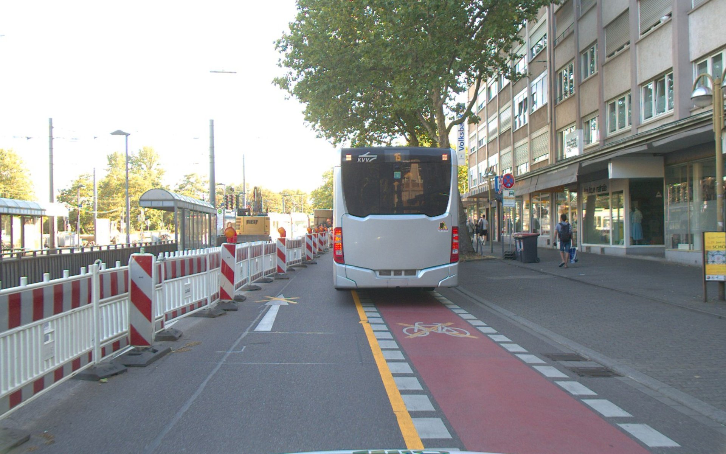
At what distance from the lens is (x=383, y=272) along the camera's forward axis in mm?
11661

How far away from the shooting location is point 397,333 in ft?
29.6

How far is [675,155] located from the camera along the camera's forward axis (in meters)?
19.3

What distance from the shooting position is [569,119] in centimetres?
2892

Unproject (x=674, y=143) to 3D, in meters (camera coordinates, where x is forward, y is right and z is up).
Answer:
(17.87, 8.95, 2.22)

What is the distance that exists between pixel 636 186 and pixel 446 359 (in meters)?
23.3

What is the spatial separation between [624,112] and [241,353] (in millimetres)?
19683

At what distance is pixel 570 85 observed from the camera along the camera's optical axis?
2922cm

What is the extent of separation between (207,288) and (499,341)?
515cm

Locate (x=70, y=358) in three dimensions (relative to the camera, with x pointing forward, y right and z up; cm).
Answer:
(569, -278, -120)

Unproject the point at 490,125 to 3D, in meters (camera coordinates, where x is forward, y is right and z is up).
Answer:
(45.38, 9.08, 6.95)

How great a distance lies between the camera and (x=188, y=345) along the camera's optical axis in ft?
25.9

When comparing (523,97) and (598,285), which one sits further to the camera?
(523,97)

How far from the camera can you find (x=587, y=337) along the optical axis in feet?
28.5

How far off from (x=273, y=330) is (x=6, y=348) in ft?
16.1

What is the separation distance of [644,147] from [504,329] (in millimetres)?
11544

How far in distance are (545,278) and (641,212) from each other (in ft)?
27.6

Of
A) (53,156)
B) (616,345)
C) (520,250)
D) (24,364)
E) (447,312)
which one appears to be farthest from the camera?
(53,156)

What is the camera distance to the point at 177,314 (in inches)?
350

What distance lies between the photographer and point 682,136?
14905 millimetres

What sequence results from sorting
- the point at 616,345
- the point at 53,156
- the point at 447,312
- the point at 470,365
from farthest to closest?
the point at 53,156
the point at 447,312
the point at 616,345
the point at 470,365

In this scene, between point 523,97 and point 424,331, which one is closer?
point 424,331

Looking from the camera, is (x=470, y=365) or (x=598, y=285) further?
(x=598, y=285)
